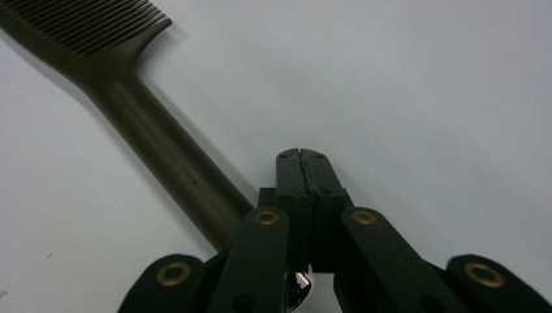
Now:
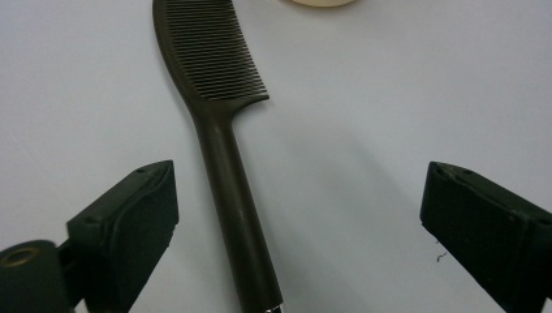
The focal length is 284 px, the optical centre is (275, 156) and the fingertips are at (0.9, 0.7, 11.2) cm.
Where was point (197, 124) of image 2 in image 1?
[88, 92]
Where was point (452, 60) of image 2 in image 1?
out of view
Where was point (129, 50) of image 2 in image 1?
out of view
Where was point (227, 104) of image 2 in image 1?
[118, 52]
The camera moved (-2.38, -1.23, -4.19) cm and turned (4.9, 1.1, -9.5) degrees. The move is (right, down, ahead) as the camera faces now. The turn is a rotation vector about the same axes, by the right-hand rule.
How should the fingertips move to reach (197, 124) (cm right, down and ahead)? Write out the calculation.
In image 1: (88, 92)
Lens distortion: small
Without the rotation = (88, 92) rotated by (-4.9, -1.1, 9.5) degrees = (95, 86)
Shift in x = 95 - 197 = -102 px
Pixels from centre = 95 - 275 = -180 px
Depth = (focal length · move right - pixels from centre · move ahead) / shift = (284 · (-2.38) - (-180) · (-4.19)) / (-102) = (-675.92 - 754.2) / (-102) = -1430.12 / (-102) = 14.0 cm
Right of the camera = (x - centre x) · depth / focal length = (197 - 275) · 14.0 / 284 = -3.8 cm
Down from the camera = (y - centre y) · depth / focal length = (124 - 156) · 14.0 / 284 = -1.6 cm
From the fingertips = (right, down, depth) - fingertips = (-3.8, -1.6, 14.0) - (0.9, 0.7, 11.2) = (-4.7, -2.3, 2.8) cm
Between the fingers? no
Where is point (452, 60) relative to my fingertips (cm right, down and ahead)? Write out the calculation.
In image 1: out of view, so can't triangulate
Depth ≈ 20.4 cm
Right of the camera = (x - centre x) · depth / focal length = (452 - 275) · 20.4 / 284 = 12.7 cm
Down from the camera = (y - centre y) · depth / focal length = (60 - 156) · 20.4 / 284 = -6.9 cm
From the fingertips = (right, down, depth) - fingertips = (12.7, -6.9, 20.4) - (0.9, 0.7, 11.2) = (11.8, -7.6, 9.2) cm
Between the fingers? no
